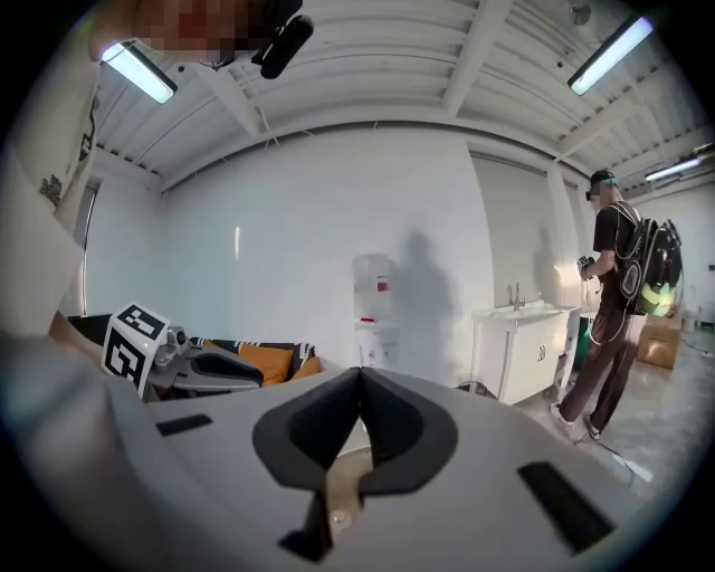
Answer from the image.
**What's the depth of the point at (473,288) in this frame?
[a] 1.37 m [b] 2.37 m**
a

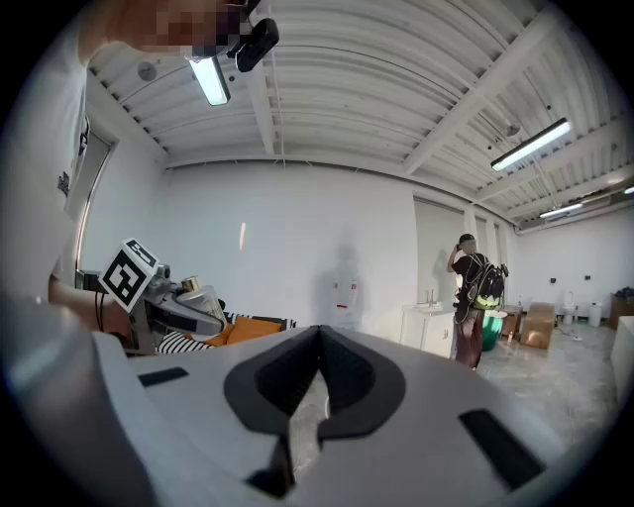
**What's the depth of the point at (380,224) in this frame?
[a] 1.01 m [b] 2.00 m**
b

